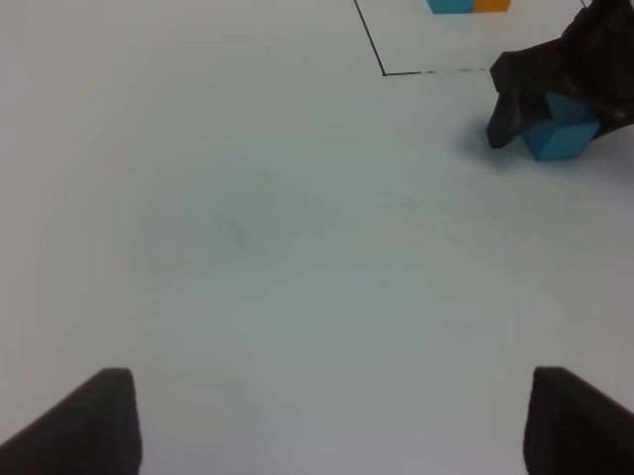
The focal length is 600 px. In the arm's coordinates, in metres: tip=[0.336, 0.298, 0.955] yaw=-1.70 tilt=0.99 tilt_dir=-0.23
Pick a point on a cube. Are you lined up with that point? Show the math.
Cube: at (562, 138)
Where the gripper would land if it went straight down: below the picture
Gap right in the picture ~ 0.213 m
Gap up in the picture ~ 0.275 m
Picture right, in the arm's axes = (cos(yaw), sin(yaw)) = (cos(-1.70), sin(-1.70)) = (-0.129, -0.992)
Picture up, in the arm's axes = (-sin(yaw), cos(yaw)) = (0.992, -0.129)
Move = gap right * picture right + gap up * picture up = 0.213 * (-0.129, -0.992) + 0.275 * (0.992, -0.129) = (0.245, -0.247) m
New position = tip + move = (0.336, 0.298) + (0.245, -0.247) = (0.581, 0.051) m
Distance to move = sqrt(0.245**2 + (-0.247)**2) = 0.348 m
Lined up (within 0.02 m)? 0.348 >= 0.02, so no
